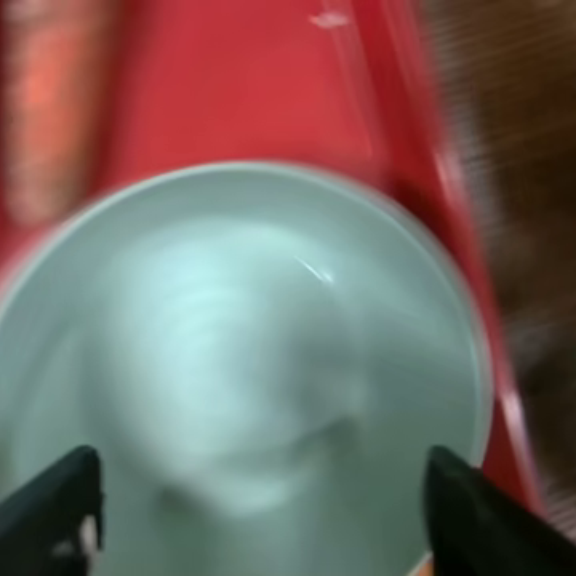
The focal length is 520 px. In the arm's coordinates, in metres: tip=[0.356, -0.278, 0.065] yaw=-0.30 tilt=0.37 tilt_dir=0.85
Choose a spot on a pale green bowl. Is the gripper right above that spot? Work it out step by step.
Pale green bowl: pixel (232, 352)
Going straight down, the gripper lands at: (230, 377)
Error right in the picture ~ 0.001 m
Error up in the picture ~ 0.008 m
Picture right, in the arm's axes = (cos(yaw), sin(yaw)) = (cos(-0.30), sin(-0.30)) = (0.955, -0.296)
Picture up, in the arm's axes = (-sin(yaw), cos(yaw)) = (0.296, 0.955)
Move = error right * picture right + error up * picture up = 0.001 * (0.955, -0.296) + 0.008 * (0.296, 0.955) = (0.003, 0.007) m
Target = tip + move = (0.356, -0.278) + (0.003, 0.007) = (0.359, -0.271) m
Distance to move = sqrt(0.003**2 + 0.007**2) = 0.008 m
Lined up (within 0.02 m)? 0.008 < 0.02, so yes
